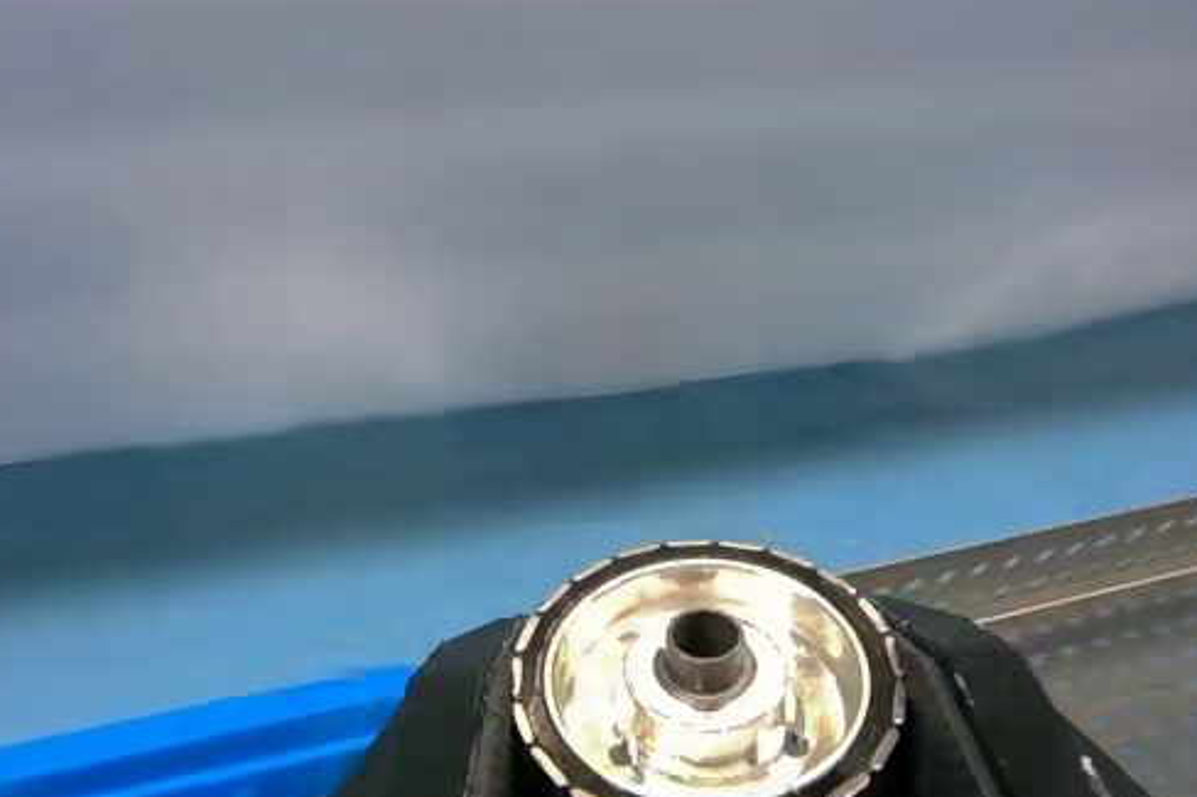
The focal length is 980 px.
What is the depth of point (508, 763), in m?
0.08
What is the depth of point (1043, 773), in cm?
6.5
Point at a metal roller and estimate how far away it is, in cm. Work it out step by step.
Position in the image: (712, 695)
Edges: (528, 751), (889, 751)
Size in the image = 889 - 528 = 361 px
Actual size ≈ 2.9 cm
Distance = focal length * actual size / size in the image = 980 * 2.9 / 361 = 7.9 cm
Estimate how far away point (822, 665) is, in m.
0.09
